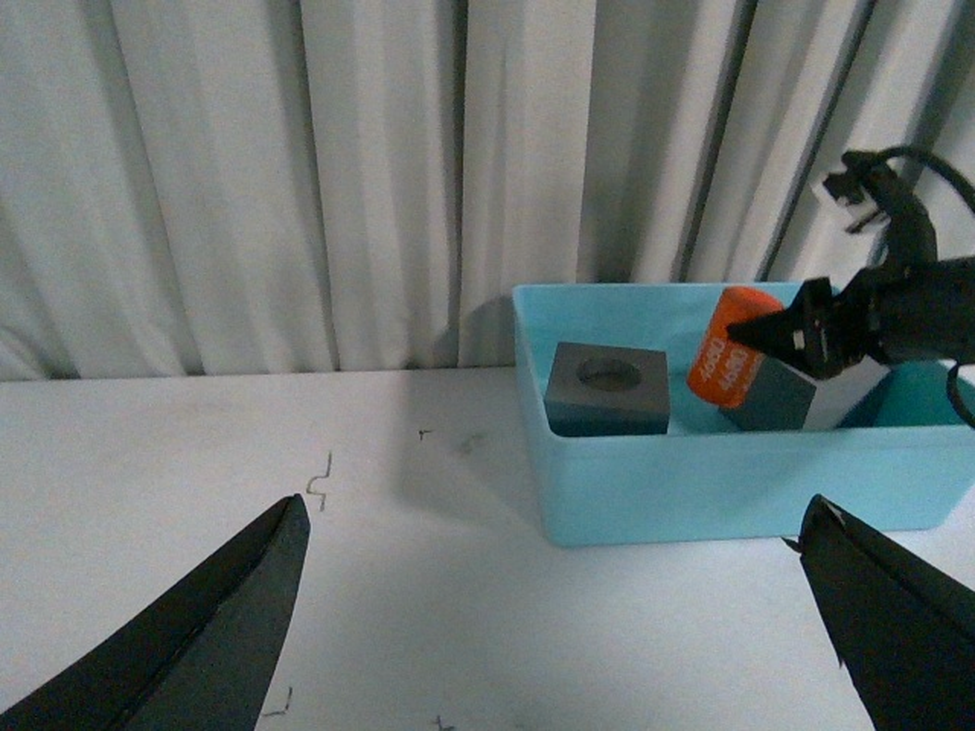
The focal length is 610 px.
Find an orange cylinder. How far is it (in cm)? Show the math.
Position in the image: (725, 366)
Edge pixels: (706, 334), (762, 357)
Apparent span = sqrt((762 - 706)**2 + (357 - 334)**2) = 61 px
Real span ~ 4.5 cm
Depth = focal length * real span / apparent span = 610 * 4.5 / 61 = 45.0 cm
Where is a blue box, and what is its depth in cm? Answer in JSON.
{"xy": [703, 498], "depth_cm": 41.0}
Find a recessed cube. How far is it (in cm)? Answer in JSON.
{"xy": [607, 392], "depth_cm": 45.5}
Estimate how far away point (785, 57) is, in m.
0.495
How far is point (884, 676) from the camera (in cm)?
8.2
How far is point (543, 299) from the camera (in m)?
0.582
